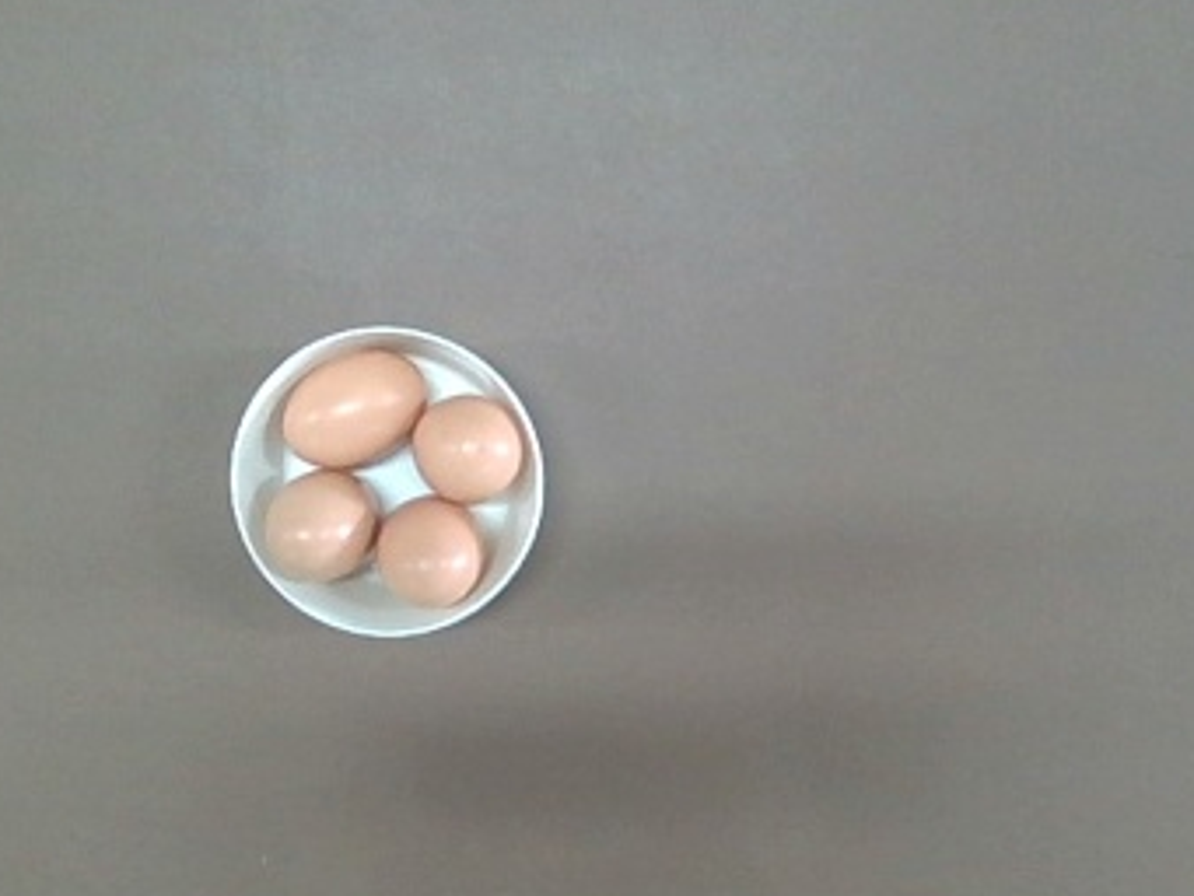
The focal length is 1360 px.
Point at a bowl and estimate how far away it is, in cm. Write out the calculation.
Location: (358, 603)
Edge pixels: (232, 481), (540, 481)
Size in pixels = 540 - 232 = 308 px
True size ≈ 11.9 cm
Depth = focal length · true size / size in pixels = 1360 · 11.9 / 308 = 52.5 cm
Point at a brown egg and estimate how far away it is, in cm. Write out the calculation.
Location: (428, 547)
Edge pixels: (430, 498), (430, 607)
Size in pixels = 607 - 498 = 109 px
True size ≈ 4.2 cm
Depth = focal length · true size / size in pixels = 1360 · 4.2 / 109 = 52.4 cm
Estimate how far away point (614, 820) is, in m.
0.587
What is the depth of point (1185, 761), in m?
0.583
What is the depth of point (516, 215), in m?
0.544
